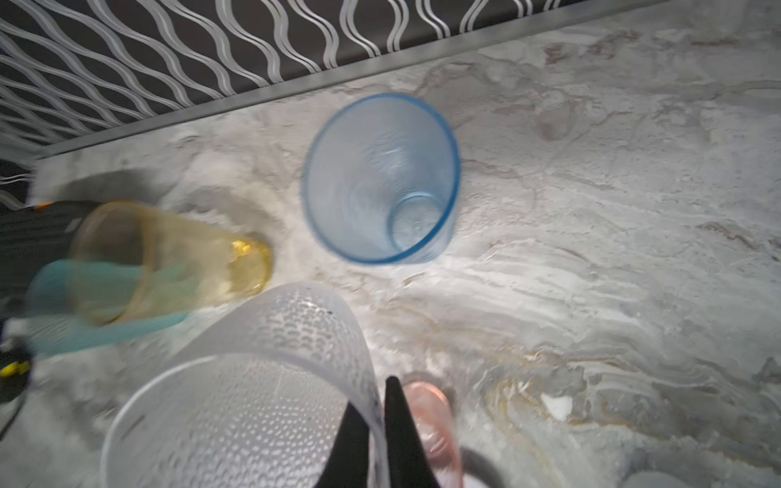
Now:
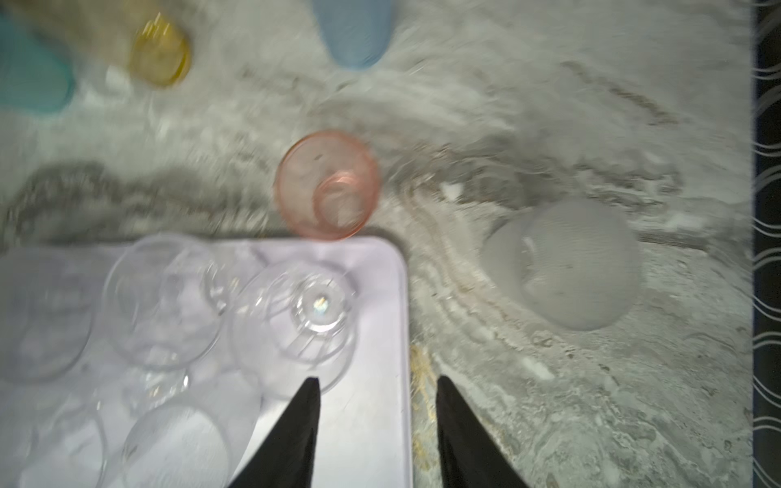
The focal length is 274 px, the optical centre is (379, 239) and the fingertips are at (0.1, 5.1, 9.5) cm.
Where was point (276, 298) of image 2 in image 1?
out of view
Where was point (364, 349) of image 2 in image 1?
out of view
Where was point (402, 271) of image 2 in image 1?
out of view
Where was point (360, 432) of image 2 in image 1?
out of view
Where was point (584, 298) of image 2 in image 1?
out of view
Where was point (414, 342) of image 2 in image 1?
out of view
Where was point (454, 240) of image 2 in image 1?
[570, 476]
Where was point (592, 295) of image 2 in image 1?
out of view
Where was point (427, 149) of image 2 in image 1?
[517, 350]
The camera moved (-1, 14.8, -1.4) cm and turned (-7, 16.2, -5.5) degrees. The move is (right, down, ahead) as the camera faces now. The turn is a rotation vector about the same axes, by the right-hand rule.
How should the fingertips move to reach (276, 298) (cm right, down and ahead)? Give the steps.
Match in image 1: out of view, so can't triangulate
Estimated depth ≈ 26.4 cm
Right of the camera ≈ -9.9 cm
Down from the camera ≈ 5.3 cm
Offset = (right, down, depth) − fingertips = (-9.9, 5.3, 26.4) − (0.1, 5.1, 9.5) = (-10.0, 0.2, 16.9) cm
Between the fingers? no
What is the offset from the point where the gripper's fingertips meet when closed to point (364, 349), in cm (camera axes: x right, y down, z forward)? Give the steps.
Match in image 1: out of view, so can't triangulate
Estimated depth ≈ 26.0 cm
Right of the camera ≈ -1.4 cm
Down from the camera ≈ 9.7 cm
Offset = (right, down, depth) − fingertips = (-1.4, 9.7, 26.0) − (0.1, 5.1, 9.5) = (-1.5, 4.6, 16.5) cm
Between the fingers? no
